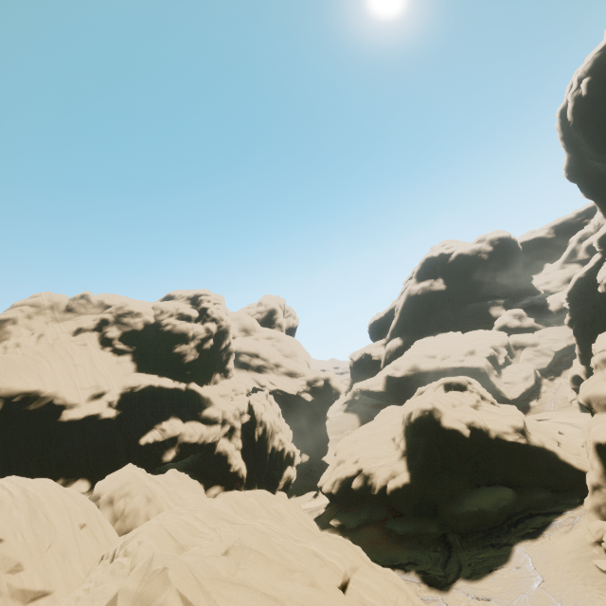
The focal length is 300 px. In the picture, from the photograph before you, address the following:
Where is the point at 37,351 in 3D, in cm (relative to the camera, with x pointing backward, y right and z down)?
(-3716, -3257, 598)

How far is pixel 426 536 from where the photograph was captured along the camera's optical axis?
92.7 feet

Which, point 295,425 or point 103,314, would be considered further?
point 295,425

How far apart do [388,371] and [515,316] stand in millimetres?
37321

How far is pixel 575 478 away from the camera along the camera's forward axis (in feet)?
94.7

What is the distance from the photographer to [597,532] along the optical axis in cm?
2125

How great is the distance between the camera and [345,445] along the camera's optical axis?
44469mm

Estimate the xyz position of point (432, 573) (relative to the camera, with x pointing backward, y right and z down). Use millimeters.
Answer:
(-24500, 10451, 21859)

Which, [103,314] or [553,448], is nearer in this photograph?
[553,448]

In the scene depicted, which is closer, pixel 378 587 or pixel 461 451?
pixel 378 587

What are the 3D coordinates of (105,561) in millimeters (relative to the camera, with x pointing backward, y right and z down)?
(-13727, -8944, 11689)

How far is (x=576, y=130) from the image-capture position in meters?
38.3

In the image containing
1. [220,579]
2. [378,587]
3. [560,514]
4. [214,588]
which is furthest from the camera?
[560,514]

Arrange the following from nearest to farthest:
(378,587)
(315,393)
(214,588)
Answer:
(214,588)
(378,587)
(315,393)

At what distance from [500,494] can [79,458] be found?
1678 inches

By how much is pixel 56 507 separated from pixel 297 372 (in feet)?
186

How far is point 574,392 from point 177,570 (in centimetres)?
6907

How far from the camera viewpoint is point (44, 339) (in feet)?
129

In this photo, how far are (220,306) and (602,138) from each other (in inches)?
2263

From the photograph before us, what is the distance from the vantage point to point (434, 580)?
77.7 ft

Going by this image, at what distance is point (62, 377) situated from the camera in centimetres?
3459

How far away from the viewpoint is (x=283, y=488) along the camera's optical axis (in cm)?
4469

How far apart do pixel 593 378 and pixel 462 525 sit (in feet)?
60.8
